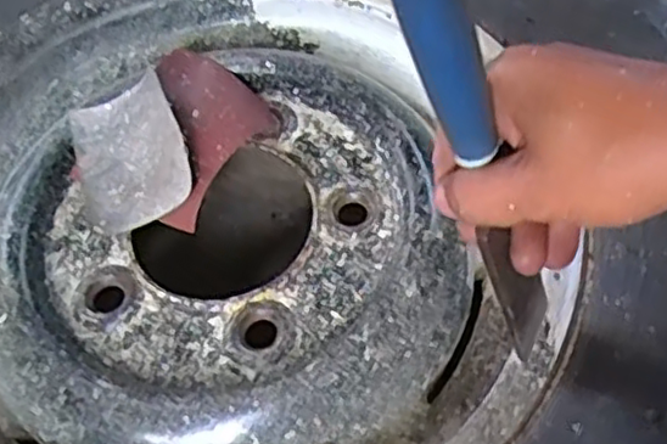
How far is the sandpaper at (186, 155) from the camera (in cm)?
52.5
